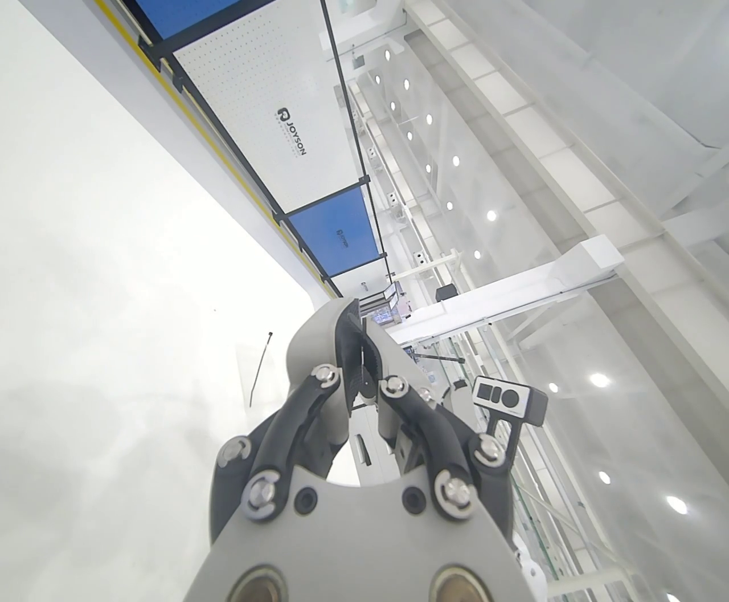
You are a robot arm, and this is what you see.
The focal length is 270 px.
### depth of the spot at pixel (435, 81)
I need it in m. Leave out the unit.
4.049

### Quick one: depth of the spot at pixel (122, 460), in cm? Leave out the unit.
17.6

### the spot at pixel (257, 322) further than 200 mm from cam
yes

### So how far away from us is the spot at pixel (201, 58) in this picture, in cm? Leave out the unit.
132.6

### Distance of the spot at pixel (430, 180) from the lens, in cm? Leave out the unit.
523.8

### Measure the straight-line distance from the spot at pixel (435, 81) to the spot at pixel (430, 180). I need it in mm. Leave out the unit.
1561

